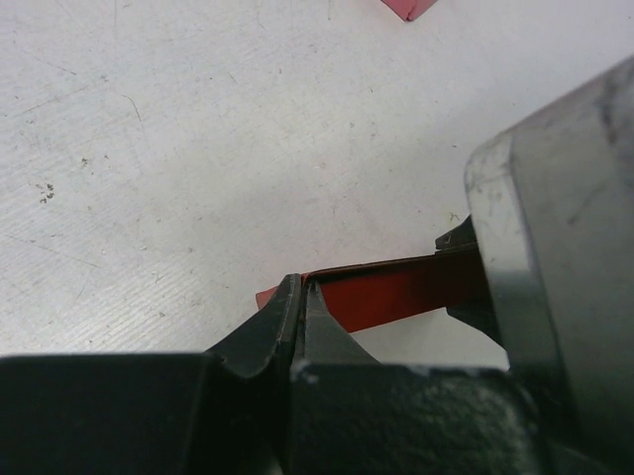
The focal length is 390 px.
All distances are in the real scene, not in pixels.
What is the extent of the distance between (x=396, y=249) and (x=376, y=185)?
48mm

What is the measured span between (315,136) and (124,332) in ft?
0.566

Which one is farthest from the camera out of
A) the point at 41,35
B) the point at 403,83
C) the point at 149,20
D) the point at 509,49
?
the point at 509,49

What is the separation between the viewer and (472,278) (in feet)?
0.545

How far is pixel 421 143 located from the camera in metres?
0.298

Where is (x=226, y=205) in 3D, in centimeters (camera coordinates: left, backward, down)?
(5.5, -24.0, -2.3)

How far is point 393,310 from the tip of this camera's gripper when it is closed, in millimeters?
40

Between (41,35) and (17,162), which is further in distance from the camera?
(41,35)

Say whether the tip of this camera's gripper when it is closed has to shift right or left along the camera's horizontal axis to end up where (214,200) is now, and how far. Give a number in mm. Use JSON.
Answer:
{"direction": "left", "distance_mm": 57}

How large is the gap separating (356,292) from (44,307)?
161 millimetres

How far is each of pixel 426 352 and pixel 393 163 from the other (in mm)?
134

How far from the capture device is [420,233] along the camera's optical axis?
276mm

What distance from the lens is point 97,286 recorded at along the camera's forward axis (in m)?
0.207

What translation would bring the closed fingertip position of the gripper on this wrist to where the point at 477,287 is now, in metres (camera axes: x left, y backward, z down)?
(-0.075, -0.017, 0.002)

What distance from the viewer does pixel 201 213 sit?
0.768ft

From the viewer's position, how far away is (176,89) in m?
0.251

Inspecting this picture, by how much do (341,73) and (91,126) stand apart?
17.6 cm

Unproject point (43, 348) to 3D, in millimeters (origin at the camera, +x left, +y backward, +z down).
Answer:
(136, -193, 54)

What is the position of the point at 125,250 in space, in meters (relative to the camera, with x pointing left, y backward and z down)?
(0.106, -0.216, 0.005)

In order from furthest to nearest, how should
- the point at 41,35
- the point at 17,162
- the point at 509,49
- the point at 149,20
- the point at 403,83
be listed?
the point at 509,49 → the point at 403,83 → the point at 149,20 → the point at 41,35 → the point at 17,162

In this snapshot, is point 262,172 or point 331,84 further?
point 331,84

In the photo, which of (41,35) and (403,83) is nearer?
(41,35)

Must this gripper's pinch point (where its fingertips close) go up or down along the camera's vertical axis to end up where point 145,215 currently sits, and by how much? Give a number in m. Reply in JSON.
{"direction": "up", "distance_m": 0.033}

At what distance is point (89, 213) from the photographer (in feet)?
0.708

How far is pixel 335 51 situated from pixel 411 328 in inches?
8.37

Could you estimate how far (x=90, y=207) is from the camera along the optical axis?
0.711ft

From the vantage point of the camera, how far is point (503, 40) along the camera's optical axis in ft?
1.184
